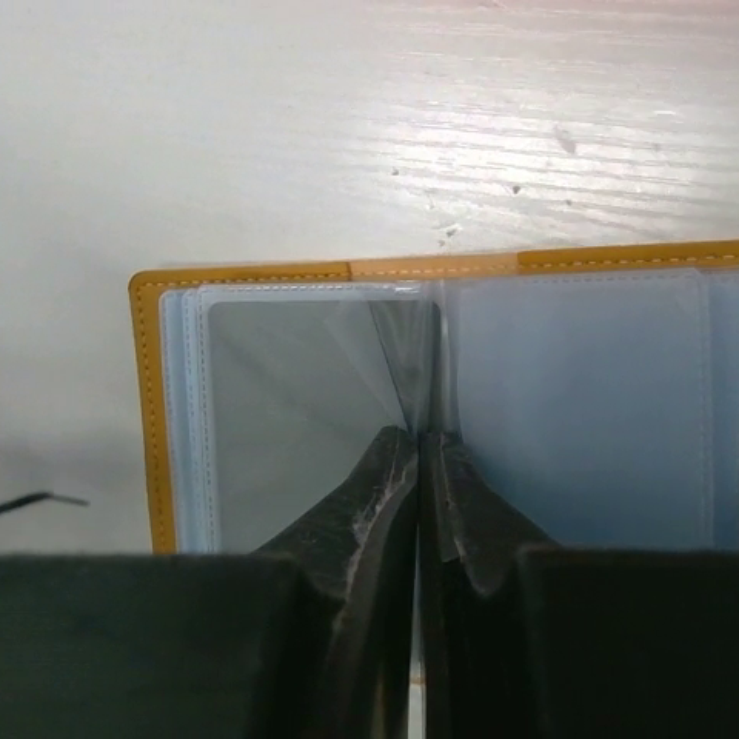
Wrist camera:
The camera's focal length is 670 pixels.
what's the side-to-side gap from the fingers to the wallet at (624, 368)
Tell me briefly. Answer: Close to 3.9 centimetres right.
